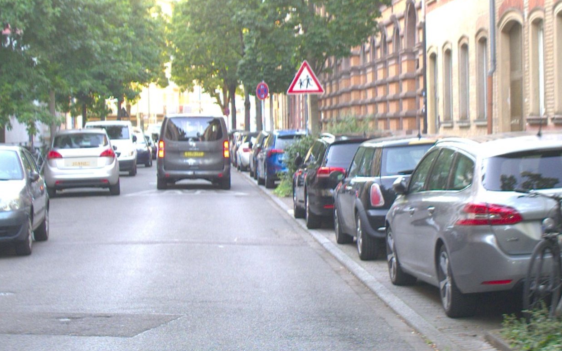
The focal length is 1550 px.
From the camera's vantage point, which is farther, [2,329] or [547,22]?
[547,22]

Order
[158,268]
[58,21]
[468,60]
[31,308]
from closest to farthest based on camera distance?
1. [31,308]
2. [158,268]
3. [58,21]
4. [468,60]

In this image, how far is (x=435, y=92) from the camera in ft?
145

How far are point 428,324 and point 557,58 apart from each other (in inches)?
727

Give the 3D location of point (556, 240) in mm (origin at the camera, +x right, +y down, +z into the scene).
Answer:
(1931, 454, 10979)

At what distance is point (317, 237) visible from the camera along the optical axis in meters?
22.3

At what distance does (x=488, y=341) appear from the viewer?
11538 mm

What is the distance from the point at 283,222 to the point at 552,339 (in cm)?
1518

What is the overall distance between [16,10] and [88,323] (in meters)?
23.6

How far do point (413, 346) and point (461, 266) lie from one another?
1.44 metres

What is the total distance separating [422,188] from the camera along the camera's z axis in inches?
588

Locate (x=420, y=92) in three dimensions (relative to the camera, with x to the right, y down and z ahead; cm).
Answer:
(424, -252, 4727)

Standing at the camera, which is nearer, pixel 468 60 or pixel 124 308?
pixel 124 308

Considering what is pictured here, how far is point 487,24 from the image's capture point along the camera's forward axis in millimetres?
36280

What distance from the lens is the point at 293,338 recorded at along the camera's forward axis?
1187 cm

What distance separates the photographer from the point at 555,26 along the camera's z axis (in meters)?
30.2

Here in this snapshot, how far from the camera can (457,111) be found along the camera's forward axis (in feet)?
135

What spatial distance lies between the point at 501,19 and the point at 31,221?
17.8m

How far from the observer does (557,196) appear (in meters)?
11.1

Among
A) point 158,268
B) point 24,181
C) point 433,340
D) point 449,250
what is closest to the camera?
point 433,340

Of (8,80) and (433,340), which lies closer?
(433,340)

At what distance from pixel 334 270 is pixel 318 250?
277cm

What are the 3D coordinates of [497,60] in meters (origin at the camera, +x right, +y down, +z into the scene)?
(4.98, -2.65, 35.98)
